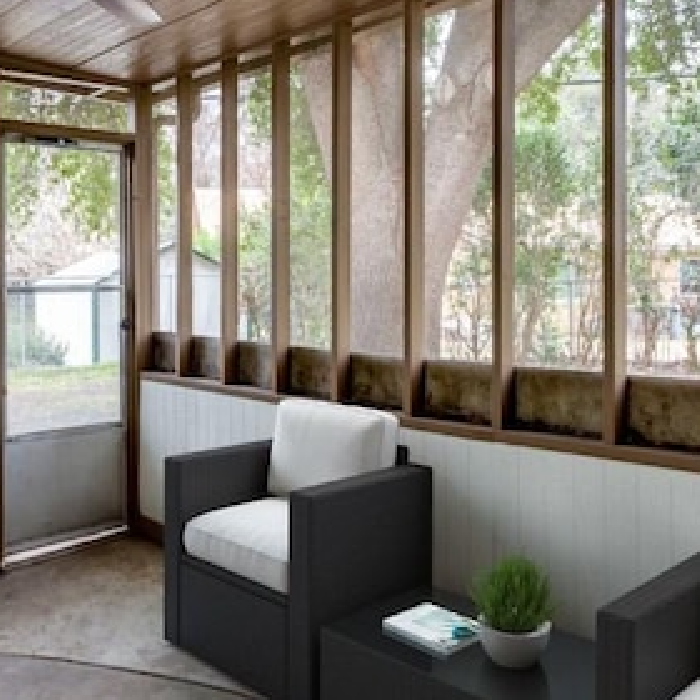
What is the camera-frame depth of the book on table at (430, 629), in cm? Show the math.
Opposite edges: (393, 614), (472, 645)
Actual size across the line of sight ≈ 26.3 cm
Apparent size = √((472 - 393)² + (645 - 614)²) = 85 px
Focal length ≈ 810 px
Depth = focal length × actual size / apparent size = 810 × 26.3 / 85 = 250.6 cm
